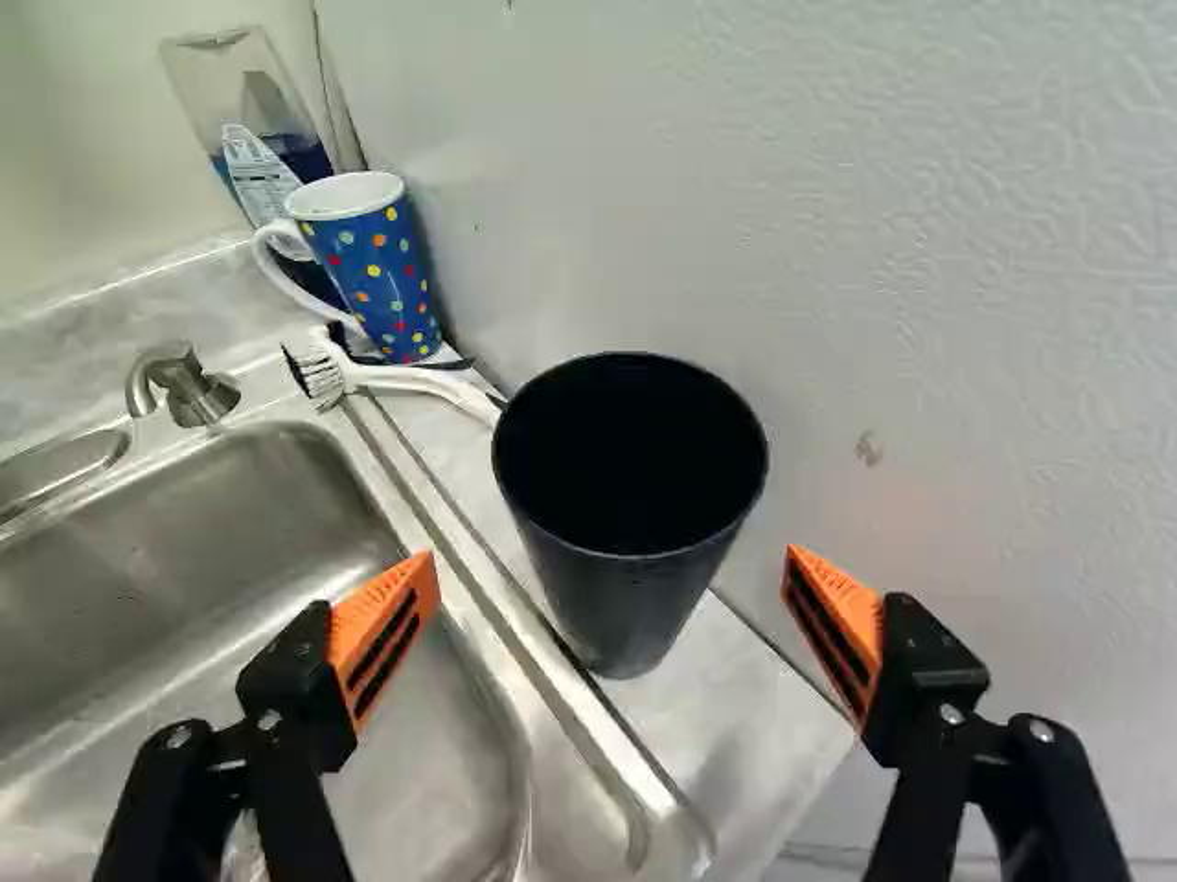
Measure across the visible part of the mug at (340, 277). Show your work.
Actual span ~ 12.6 cm
Opposite edges: (285, 293), (423, 254)
Span in the image = sqrt((423 - 285)**2 + (293 - 254)**2) = 143 px
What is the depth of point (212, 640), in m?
0.436
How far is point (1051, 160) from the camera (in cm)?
8.1
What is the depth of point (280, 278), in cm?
36.3
